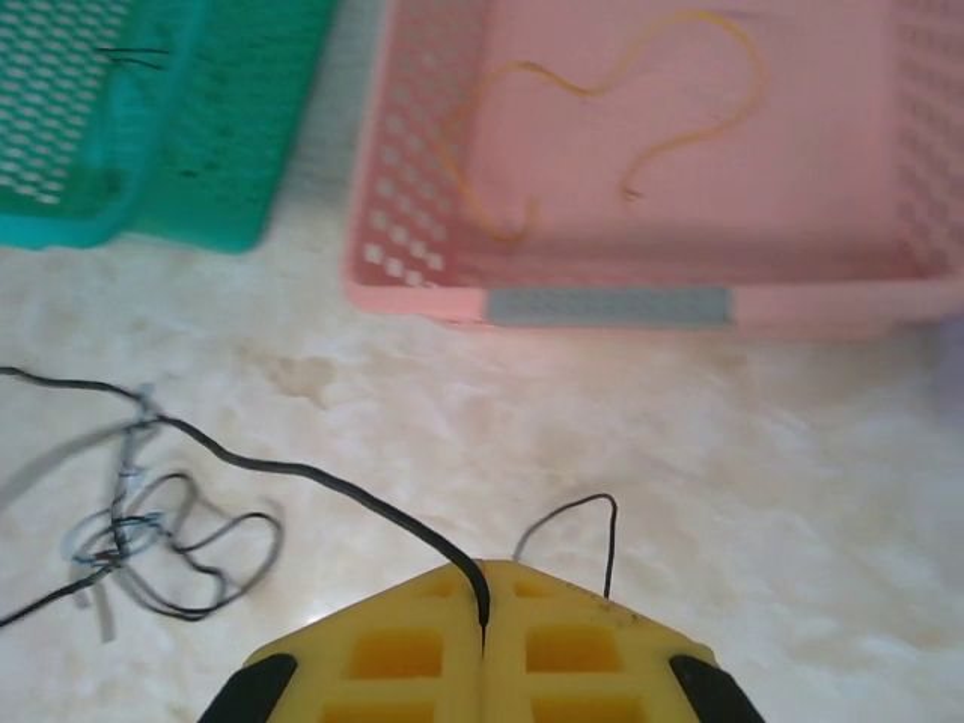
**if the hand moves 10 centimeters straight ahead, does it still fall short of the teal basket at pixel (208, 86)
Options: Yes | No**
Yes

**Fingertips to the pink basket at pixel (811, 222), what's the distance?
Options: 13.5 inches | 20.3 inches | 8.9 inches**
8.9 inches

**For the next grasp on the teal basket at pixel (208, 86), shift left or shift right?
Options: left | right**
left

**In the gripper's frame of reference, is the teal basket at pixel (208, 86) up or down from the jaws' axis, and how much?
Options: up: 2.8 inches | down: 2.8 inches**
up: 2.8 inches

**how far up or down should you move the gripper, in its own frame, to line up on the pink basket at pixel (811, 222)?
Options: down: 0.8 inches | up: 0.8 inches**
up: 0.8 inches

